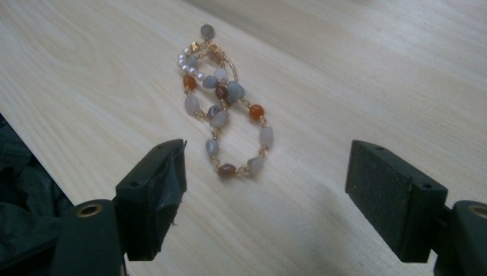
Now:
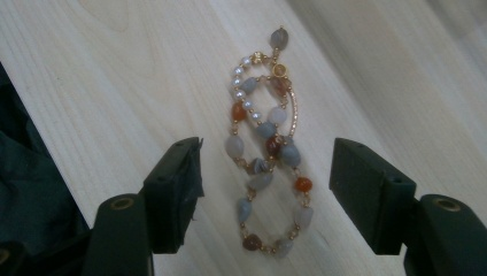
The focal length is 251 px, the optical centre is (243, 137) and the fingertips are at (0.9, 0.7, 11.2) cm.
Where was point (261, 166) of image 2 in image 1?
[216, 108]
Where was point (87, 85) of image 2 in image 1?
[68, 105]
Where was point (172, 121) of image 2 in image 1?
[140, 107]
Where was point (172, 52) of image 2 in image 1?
[130, 64]
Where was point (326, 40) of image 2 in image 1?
[243, 23]
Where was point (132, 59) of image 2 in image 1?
[101, 78]
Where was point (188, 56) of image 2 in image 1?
[142, 63]
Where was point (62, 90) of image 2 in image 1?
[48, 114]
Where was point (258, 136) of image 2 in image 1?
[208, 92]
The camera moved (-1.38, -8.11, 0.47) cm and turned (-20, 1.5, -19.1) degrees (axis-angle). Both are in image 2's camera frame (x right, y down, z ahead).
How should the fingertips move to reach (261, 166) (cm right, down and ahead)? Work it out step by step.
Same point in image 1: (216, 108)
Lens distortion: small
Without the rotation = (216, 108) rotated by (20, -1.5, 19.1) degrees = (234, 3)
Disparity in y = 3 − 166 = -163 px
Pixels from centre = 3 − 137 = -134 px
Depth = (focal length × move down − pixels from centre × move ahead) ÷ disparity = (251 × (-8.11) − (-134) × 0.47) ÷ (-163) = (-2035.61 − (-62.98)) ÷ (-163) = -1972.63 ÷ (-163) = 12.1 cm
Right of the camera = (x − centre x) × depth ÷ focal length = (261 − 243) × 12.1 ÷ 251 = 0.9 cm
Down from the camera = (y − centre y) × depth ÷ focal length = (166 − 137) × 12.1 ÷ 251 = 1.4 cm
Offset = (right, down, depth) − fingertips = (0.9, 1.4, 12.1) − (0.9, 0.7, 11.2) = (0.0, 0.7, 0.9) cm
Is that point where the fingertips would close? maybe
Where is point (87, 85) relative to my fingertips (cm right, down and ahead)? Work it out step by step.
Same point in image 1: (68, 105)
Lens distortion: small
Without the rotation = (68, 105) rotated by (20, -1.5, 19.1) degrees = (68, -64)
Disparity in y = -64 − 85 = -149 px
Pixels from centre = -64 − 137 = -201 px
Depth = (focal length × move down − pixels from centre × move ahead) ÷ disparity = (251 × (-8.11) − (-201) × 0.47) ÷ (-149) = (-2035.61 − (-94.47)) ÷ (-149) = -1941.14 ÷ (-149) = 13.0 cm
Right of the camera = (x − centre x) × depth ÷ focal length = (87 − 243) × 13.0 ÷ 251 = -8.1 cm
Down from the camera = (y − centre y) × depth ÷ focal length = (85 − 137) × 13.0 ÷ 251 = -2.7 cm
Offset = (right, down, depth) − fingertips = (-8.1, -2.7, 13.0) − (0.9, 0.7, 11.2) = (-9.0, -3.4, 1.8) cm
Is that point where the fingertips would close? no
